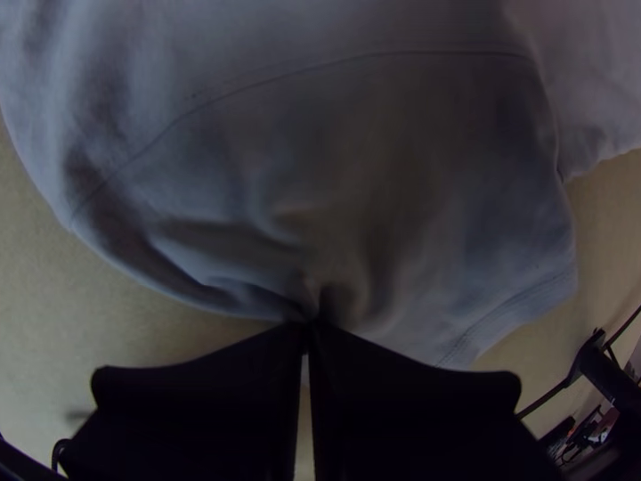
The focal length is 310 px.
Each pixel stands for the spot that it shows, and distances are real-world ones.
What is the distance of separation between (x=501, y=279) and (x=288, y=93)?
0.109 meters

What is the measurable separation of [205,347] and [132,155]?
76mm

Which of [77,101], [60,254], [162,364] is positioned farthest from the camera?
[162,364]

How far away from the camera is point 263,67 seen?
0.244 feet

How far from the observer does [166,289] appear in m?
0.094

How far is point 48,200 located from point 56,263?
0.026 m

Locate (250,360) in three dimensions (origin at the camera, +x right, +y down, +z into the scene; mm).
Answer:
(-15, 26, 62)

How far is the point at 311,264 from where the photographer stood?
9.8cm

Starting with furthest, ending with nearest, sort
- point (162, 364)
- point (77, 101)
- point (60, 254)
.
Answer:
1. point (162, 364)
2. point (60, 254)
3. point (77, 101)

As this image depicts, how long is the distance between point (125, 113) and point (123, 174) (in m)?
0.019

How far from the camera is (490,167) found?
9.6 cm

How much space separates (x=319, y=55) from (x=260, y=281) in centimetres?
7.1

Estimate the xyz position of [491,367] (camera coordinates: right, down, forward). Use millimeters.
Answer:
(100, 73, 147)

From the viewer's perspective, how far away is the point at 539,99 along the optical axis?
8.5 centimetres

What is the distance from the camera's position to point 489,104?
87 millimetres

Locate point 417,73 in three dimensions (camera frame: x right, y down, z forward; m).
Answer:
(0.030, -0.051, 0.082)

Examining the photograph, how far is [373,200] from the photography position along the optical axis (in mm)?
95

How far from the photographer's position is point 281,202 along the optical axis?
0.089 meters

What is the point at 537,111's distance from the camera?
0.087 metres

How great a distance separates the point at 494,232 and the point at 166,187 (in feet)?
0.380

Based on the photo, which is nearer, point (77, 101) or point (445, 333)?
point (77, 101)

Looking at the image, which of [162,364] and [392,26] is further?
[162,364]

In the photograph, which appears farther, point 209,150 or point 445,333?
point 445,333
